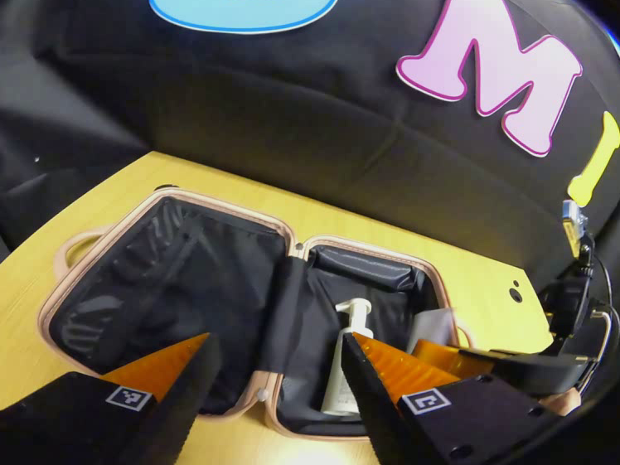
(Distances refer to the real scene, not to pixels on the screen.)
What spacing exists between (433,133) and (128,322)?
20.32 inches

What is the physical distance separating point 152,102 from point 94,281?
15.25 inches

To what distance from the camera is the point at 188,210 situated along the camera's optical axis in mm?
371

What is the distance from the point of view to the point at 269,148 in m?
0.470

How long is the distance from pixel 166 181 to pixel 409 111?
485 mm

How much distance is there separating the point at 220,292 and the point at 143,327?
10.3 centimetres

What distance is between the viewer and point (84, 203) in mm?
369

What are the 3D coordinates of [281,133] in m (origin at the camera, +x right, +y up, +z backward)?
(-0.048, 0.193, -0.434)

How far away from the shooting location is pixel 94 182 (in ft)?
1.659

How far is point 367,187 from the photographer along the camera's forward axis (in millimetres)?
513

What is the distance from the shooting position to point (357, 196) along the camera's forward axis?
54.0 centimetres

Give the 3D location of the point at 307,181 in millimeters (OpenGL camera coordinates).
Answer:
(-5, 115, -534)

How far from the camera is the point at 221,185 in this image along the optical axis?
546 millimetres

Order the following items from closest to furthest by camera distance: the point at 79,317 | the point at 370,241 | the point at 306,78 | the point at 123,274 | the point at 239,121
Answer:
the point at 79,317, the point at 123,274, the point at 306,78, the point at 239,121, the point at 370,241

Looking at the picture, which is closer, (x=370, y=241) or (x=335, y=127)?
(x=335, y=127)

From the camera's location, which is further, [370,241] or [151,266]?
[370,241]

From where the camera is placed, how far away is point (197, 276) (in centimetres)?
30.1

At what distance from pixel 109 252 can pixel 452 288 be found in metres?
0.600

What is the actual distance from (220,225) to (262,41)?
31.2 centimetres

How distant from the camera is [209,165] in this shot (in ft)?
1.802

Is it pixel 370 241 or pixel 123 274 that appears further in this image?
pixel 370 241

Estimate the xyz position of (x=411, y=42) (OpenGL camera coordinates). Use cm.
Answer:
(14.8, 29.0, -25.9)

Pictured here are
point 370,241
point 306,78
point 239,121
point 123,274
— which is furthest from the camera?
point 370,241
